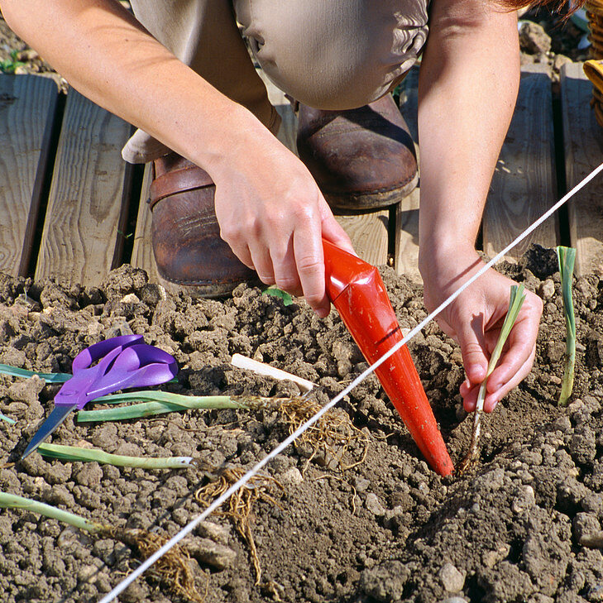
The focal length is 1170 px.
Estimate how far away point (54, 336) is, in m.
1.080
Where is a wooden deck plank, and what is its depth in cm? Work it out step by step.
Pixel: (580, 165)
Edges: (572, 63), (600, 272)
Span in pixels = √((600 - 572)² + (272 - 63)²) = 211 px
Real span ≈ 22.9 cm
Depth = focal length · real span / span in pixels = 1170 · 22.9 / 211 = 127.0 cm
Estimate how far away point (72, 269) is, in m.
1.205
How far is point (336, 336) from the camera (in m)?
1.077
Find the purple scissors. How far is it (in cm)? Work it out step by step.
Pixel: (107, 376)
Edges: (21, 455), (157, 347)
Span in pixels = √((157 - 21)² + (455 - 347)²) = 174 px
Real span ≈ 14.9 cm
Depth = focal length · real span / span in pixels = 1170 · 14.9 / 174 = 100.2 cm
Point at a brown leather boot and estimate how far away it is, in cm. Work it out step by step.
Pixel: (190, 233)
Edges: (165, 156), (212, 297)
Span in pixels = √((212 - 165)² + (297 - 156)²) = 149 px
Real span ≈ 14.8 cm
Depth = focal length · real span / span in pixels = 1170 · 14.8 / 149 = 116.2 cm
